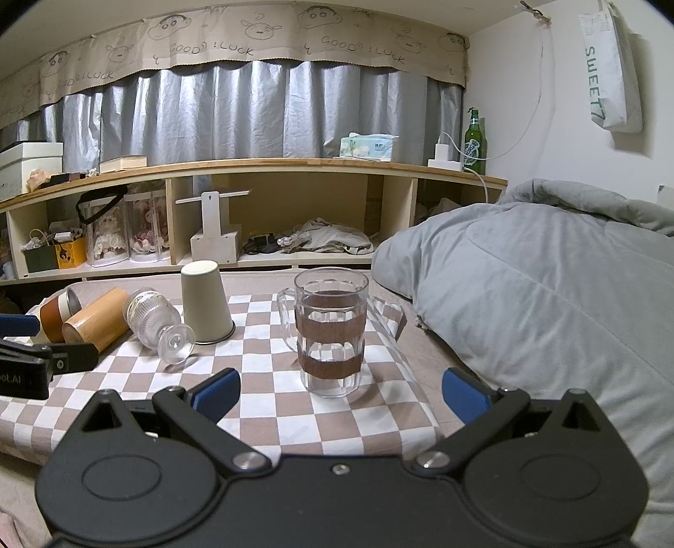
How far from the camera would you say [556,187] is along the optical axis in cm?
58.5

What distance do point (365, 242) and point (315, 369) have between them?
70.6 cm

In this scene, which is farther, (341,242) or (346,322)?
(341,242)

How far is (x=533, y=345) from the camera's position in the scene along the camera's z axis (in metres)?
0.368

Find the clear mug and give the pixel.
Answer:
(329, 332)

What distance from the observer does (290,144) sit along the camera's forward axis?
1.017 meters

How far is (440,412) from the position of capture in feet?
1.429

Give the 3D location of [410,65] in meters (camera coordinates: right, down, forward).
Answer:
(0.254, -0.876, 0.959)

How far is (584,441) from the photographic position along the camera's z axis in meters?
0.050

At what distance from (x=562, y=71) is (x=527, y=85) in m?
0.162

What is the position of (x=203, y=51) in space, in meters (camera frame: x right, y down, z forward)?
(-0.500, -0.856, 0.783)

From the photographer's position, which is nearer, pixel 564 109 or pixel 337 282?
pixel 337 282

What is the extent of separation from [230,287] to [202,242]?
17.7 cm

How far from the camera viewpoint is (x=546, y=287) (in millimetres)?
396

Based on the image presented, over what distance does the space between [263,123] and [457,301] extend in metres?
0.896

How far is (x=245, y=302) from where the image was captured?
0.539m

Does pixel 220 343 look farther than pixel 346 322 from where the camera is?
Yes

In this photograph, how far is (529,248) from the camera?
47.5 cm
